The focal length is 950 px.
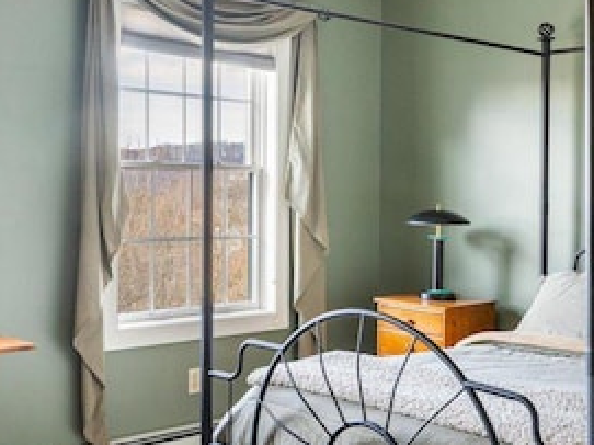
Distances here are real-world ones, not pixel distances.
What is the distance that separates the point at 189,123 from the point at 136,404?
134cm

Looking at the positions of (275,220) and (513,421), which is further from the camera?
(275,220)

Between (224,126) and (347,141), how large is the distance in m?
0.79

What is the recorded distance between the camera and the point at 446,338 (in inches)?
179

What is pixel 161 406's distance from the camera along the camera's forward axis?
441cm

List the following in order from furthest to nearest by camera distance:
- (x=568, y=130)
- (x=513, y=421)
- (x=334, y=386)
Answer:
(x=568, y=130), (x=334, y=386), (x=513, y=421)

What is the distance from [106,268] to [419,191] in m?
1.93

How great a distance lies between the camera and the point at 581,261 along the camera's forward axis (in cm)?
459

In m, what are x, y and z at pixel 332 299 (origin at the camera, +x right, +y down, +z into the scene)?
(0.19, 0.41, 5.16)

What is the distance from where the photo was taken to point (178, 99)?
4.51m

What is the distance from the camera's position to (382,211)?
5410 millimetres

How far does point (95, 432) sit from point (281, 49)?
2129 millimetres

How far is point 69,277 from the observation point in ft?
13.2

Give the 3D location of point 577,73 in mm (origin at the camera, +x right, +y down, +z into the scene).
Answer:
(1340, -714, 4546)

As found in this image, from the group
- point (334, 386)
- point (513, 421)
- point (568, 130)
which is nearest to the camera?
point (513, 421)

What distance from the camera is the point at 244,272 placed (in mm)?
4893

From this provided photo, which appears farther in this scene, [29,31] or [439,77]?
[439,77]

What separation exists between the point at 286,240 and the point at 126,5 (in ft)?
4.86

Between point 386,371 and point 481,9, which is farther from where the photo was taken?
point 481,9

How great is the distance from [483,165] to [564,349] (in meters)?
1.50

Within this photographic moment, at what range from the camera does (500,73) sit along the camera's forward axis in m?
4.84

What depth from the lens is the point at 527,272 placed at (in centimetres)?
475

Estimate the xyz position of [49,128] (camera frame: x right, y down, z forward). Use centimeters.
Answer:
(-103, -39, 393)
